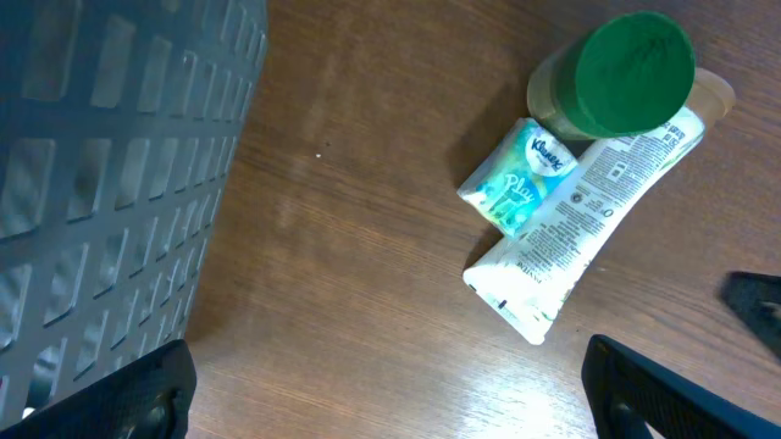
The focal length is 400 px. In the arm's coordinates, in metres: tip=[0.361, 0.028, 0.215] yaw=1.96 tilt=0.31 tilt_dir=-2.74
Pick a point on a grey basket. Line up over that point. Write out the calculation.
Grey basket: at (128, 73)
Where the gripper would land: (392, 221)
Gap right in the image ≈ -0.081 m
Gap up in the image ≈ 0.073 m
Image right, in the arm's axes = (cos(yaw), sin(yaw)) = (cos(1.96), sin(1.96)) = (-0.379, 0.925)
Image up, in the arm's axes = (-sin(yaw), cos(yaw)) = (-0.925, -0.379)
Move = gap right × image right + gap up × image up = -0.081 × (-0.379, 0.925) + 0.073 × (-0.925, -0.379) = (-0.037, -0.103) m
Goal = tip + move = (0.361, 0.028) + (-0.037, -0.103) = (0.324, -0.075) m
Distance to move = √((-0.037)² + (-0.103)²) = 0.109 m
Already lined up (within 0.02 m)? 0.109 ≥ 0.02, so no
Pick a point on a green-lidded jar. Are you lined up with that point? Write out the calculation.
Green-lidded jar: at (608, 90)
Where the gripper would land: (392, 221)
Gap right in the image ≈ 0.119 m
Gap up in the image ≈ 0.087 m
Image right, in the arm's axes = (cos(yaw), sin(yaw)) = (cos(1.96), sin(1.96)) = (-0.379, 0.925)
Image up, in the arm's axes = (-sin(yaw), cos(yaw)) = (-0.925, -0.379)
Move = gap right × image right + gap up × image up = 0.119 × (-0.379, 0.925) + 0.087 × (-0.925, -0.379) = (-0.126, 0.077) m
Goal = tip + move = (0.361, 0.028) + (-0.126, 0.077) = (0.235, 0.105) m
Distance to move = √((-0.126)² + 0.077²) = 0.148 m
Lined up (within 0.02 m)? 0.148 ≥ 0.02, so no
